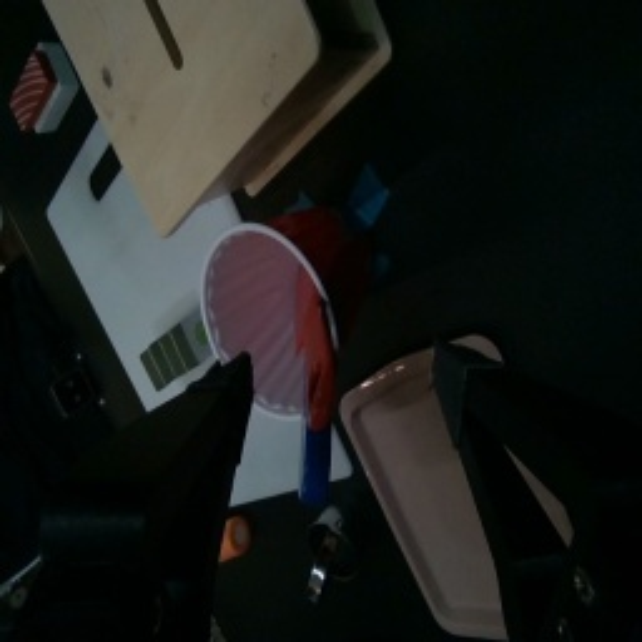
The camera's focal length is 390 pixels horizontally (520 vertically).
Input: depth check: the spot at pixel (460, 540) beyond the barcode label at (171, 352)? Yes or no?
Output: no
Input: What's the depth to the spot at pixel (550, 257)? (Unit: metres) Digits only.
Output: 0.251
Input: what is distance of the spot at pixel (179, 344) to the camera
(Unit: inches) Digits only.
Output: 16.4
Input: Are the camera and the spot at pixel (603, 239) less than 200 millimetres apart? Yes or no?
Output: no
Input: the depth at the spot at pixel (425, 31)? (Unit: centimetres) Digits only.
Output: 24.3
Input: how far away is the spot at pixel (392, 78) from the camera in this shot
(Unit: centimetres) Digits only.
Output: 26.0
